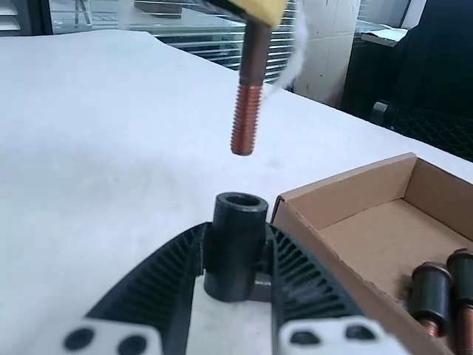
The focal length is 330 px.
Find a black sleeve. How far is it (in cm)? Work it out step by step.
Position in the image: (236, 248)
Endpoints: (221, 300), (247, 194)
Span in pixels = √((247 - 221)² + (300 - 194)²) = 109 px
Actual span ≈ 4.1 cm
Depth = focal length · actual span / span in pixels = 330 · 4.1 / 109 = 12.4 cm
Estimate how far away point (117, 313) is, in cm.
8.2
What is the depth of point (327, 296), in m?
0.09
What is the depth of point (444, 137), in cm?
70.8
